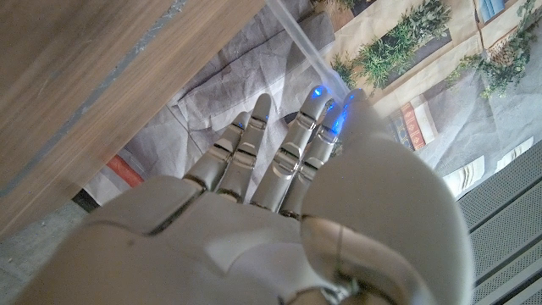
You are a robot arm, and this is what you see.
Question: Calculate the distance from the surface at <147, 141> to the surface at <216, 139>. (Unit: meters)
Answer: 0.184

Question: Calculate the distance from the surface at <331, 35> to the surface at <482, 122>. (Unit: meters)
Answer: 0.532

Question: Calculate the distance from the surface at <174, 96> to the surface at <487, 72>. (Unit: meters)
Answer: 0.859

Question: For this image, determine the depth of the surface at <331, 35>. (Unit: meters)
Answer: 0.466

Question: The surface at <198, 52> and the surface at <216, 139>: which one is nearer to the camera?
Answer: surface at <198, 52>

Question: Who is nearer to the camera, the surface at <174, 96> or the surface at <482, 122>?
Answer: surface at <174, 96>

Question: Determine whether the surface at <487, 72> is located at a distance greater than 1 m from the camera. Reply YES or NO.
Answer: NO

